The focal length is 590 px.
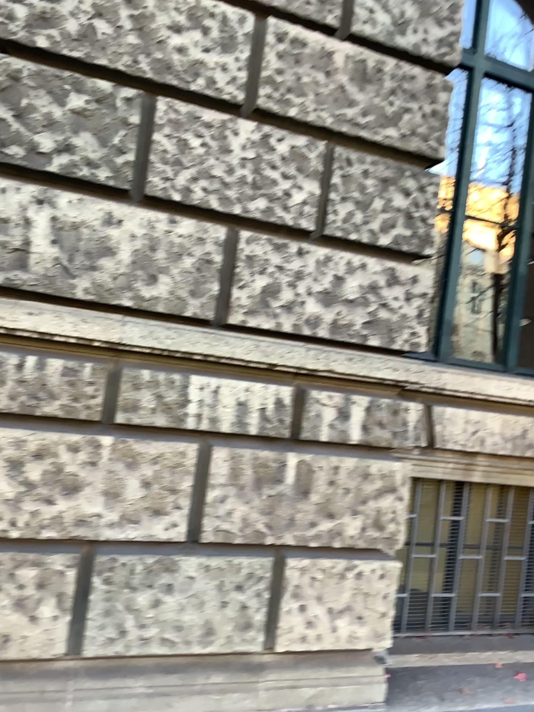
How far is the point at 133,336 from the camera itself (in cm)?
259

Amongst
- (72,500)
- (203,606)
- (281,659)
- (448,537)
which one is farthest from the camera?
(448,537)

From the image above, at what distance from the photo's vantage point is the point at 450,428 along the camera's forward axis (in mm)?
3523

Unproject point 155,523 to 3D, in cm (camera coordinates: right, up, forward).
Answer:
(-49, -78, 264)

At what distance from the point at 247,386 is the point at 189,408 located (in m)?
0.30

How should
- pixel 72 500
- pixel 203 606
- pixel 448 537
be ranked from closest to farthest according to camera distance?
pixel 72 500 → pixel 203 606 → pixel 448 537

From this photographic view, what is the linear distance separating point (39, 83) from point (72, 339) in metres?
1.08

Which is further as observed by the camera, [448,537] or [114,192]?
[448,537]

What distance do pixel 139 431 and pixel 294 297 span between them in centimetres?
96

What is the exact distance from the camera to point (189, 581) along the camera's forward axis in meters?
2.69

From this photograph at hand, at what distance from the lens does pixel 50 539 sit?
2.50 metres

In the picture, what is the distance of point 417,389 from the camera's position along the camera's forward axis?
3.16 metres

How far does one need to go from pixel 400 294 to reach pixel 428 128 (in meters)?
0.90

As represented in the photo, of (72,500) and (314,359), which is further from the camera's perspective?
(314,359)

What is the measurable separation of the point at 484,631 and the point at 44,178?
370 cm

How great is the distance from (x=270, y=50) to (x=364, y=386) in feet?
5.55

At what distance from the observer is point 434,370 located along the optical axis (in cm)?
314

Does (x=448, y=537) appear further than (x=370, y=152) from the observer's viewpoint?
Yes

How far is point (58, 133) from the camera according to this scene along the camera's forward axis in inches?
98.8

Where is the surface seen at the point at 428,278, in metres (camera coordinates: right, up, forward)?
(0.85, 0.37, 3.09)

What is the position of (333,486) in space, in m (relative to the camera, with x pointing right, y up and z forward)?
(0.34, -0.68, 2.92)

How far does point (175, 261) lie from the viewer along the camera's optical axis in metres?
2.67

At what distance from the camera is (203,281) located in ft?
8.91
